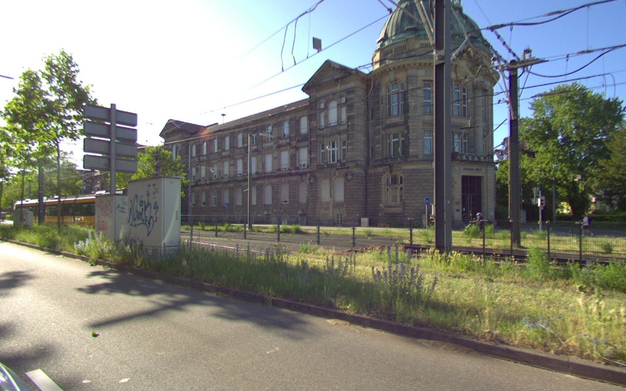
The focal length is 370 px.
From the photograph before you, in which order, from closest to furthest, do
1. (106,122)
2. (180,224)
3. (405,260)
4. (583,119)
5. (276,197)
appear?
(180,224)
(405,260)
(106,122)
(276,197)
(583,119)

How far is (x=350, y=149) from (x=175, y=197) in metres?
35.0

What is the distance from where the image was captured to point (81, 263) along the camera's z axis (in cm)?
1012

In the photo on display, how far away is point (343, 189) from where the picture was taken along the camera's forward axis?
142 feet

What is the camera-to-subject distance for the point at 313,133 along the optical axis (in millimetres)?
46580

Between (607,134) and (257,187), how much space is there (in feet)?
189

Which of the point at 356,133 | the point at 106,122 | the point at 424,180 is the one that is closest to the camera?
the point at 106,122

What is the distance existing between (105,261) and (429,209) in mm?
33802

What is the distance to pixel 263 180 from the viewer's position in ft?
177

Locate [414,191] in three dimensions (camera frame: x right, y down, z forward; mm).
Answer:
(10653, -420, 38696)

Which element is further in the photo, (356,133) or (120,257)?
(356,133)

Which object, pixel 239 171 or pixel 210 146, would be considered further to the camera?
pixel 210 146

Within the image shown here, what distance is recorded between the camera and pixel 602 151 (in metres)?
56.3

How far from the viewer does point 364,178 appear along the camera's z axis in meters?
42.8

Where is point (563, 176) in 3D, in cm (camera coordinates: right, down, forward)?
(3838, -284, 5716)

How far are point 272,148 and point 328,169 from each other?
1222 centimetres

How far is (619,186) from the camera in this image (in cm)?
4855

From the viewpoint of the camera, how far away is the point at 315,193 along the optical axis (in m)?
45.9

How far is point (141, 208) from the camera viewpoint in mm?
9471

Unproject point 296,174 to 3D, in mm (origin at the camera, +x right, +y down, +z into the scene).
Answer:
(-2221, -2765, 49344)

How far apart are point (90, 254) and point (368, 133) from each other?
119ft

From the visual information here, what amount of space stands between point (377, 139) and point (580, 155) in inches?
1400

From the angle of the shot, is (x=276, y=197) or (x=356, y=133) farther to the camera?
(x=276, y=197)
